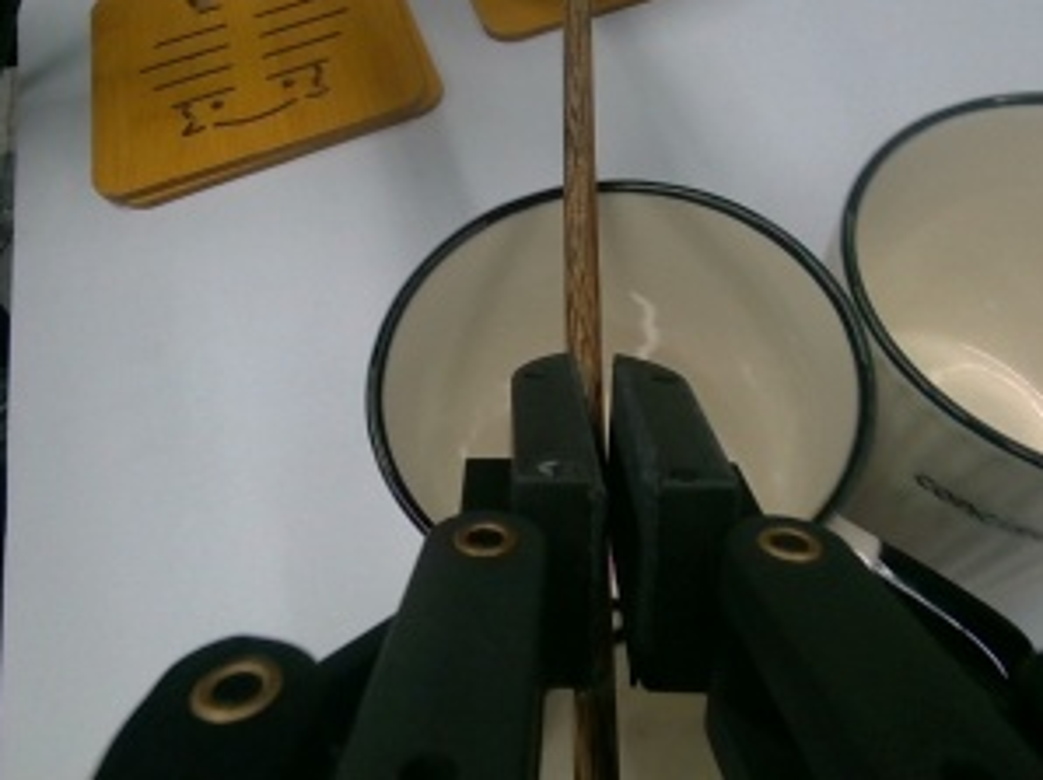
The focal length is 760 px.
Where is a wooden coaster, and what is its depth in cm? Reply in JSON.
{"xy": [253, 71], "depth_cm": 32.8}
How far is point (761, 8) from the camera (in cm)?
32.1
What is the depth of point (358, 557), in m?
0.223
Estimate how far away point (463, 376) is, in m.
0.168
